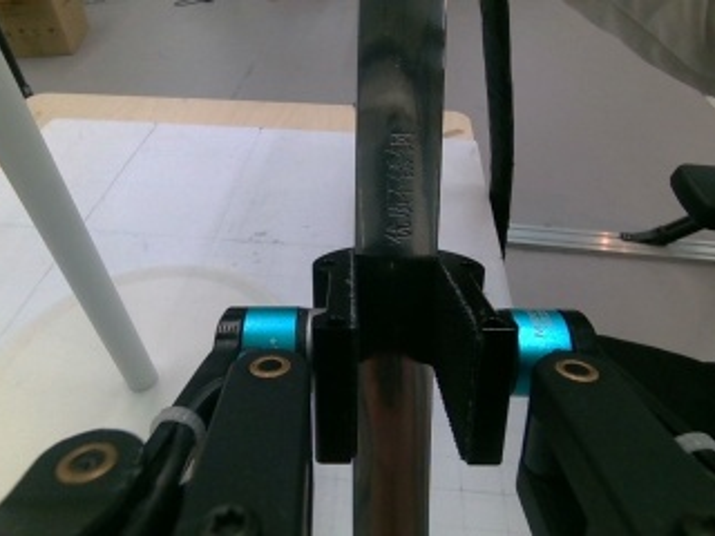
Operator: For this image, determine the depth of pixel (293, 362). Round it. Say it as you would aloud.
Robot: seven centimetres
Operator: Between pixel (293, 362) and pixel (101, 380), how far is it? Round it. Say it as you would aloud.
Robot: twenty-nine centimetres
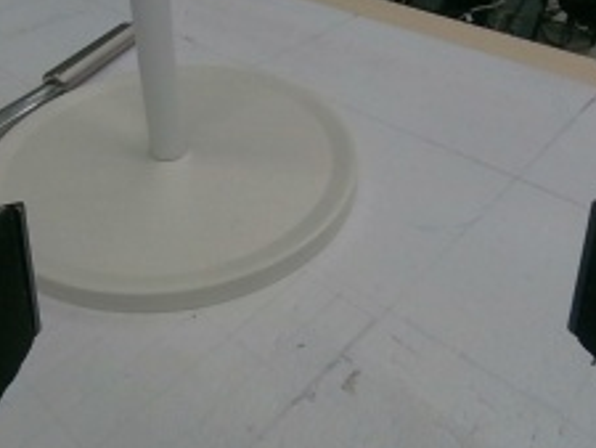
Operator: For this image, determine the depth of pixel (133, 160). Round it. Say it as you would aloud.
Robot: thirty-one centimetres
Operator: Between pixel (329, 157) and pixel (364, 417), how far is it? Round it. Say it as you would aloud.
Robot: fifteen centimetres
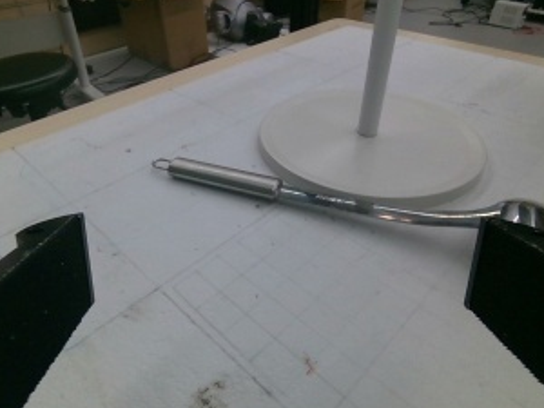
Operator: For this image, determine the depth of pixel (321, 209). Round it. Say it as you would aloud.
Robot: thirty-two centimetres
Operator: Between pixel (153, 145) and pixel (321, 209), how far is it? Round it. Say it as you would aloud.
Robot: nineteen centimetres
